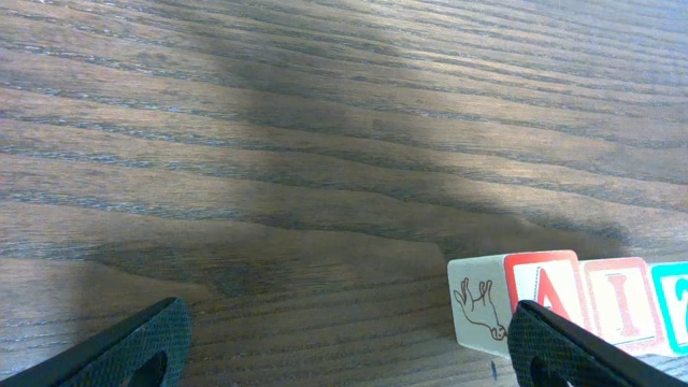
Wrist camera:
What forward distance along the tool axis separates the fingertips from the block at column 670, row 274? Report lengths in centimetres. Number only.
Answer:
2.7
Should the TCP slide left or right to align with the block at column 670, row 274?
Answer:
right
